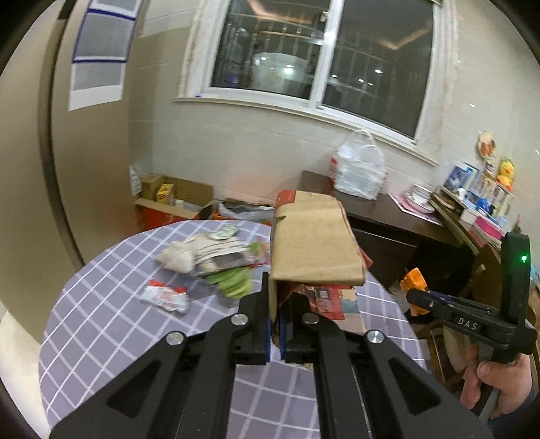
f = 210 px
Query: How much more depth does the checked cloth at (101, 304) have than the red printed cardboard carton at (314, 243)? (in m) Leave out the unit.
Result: 0.117
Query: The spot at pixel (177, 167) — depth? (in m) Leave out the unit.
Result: 1.223
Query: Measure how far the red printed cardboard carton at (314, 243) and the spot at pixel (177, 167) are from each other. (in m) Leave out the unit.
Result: 1.360
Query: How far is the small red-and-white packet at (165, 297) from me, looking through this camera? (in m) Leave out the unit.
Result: 0.237
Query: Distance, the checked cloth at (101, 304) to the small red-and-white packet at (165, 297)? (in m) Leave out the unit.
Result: 0.102
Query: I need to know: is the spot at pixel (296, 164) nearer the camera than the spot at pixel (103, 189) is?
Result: No
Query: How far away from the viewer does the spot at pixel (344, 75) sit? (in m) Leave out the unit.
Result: 0.877
